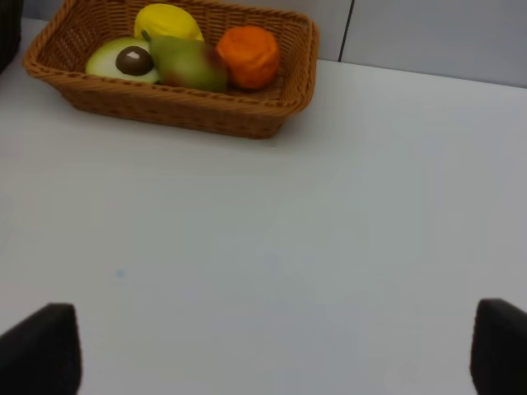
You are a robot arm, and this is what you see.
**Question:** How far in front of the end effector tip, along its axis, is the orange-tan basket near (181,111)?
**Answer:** Still 41.3 centimetres.

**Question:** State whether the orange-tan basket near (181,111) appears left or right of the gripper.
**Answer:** Left.

